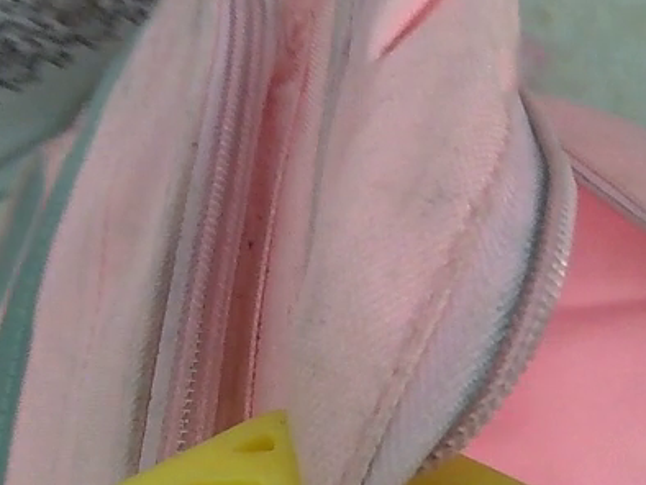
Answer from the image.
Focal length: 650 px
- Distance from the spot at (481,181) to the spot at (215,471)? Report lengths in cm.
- About 4.5 cm.
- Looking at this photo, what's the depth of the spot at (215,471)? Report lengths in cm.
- About 7.5 cm.
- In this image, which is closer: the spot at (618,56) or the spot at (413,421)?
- The spot at (413,421).
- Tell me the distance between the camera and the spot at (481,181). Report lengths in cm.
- About 7.2 cm.
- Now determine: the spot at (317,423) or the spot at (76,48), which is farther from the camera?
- The spot at (76,48).
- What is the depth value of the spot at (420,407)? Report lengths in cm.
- About 6.2 cm.
